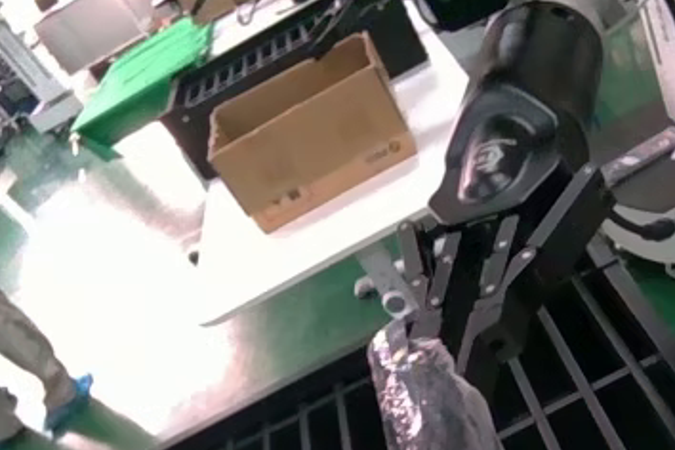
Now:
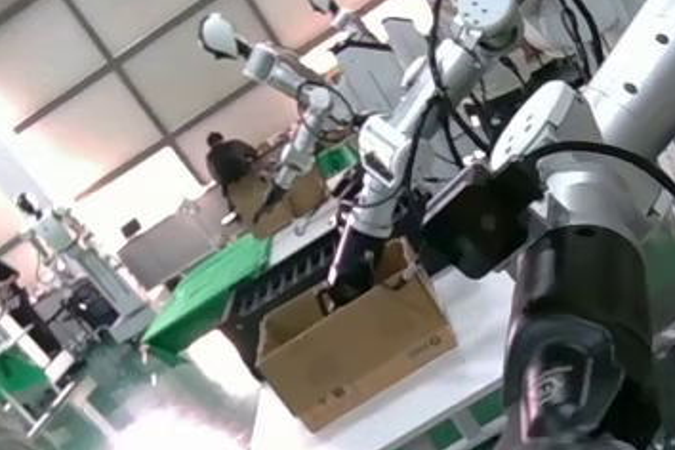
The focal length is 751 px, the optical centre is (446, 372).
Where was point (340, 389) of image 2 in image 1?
[295, 191]
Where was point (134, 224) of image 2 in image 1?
out of view
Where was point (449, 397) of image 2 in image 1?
[405, 207]
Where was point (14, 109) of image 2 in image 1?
out of view
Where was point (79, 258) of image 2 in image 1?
out of view
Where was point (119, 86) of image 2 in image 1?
out of view
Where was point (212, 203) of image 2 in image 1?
out of view
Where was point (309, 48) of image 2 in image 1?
out of view
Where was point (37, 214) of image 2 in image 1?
out of view
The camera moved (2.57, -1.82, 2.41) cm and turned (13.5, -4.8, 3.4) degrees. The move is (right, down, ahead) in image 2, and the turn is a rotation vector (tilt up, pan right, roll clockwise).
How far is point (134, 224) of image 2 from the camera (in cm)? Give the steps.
Same point in image 1: out of view, so can't triangulate
Depth by eye ≈ 731.1 cm
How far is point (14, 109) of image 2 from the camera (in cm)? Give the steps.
Same point in image 1: out of view, so can't triangulate
Depth by eye ≈ 678.2 cm
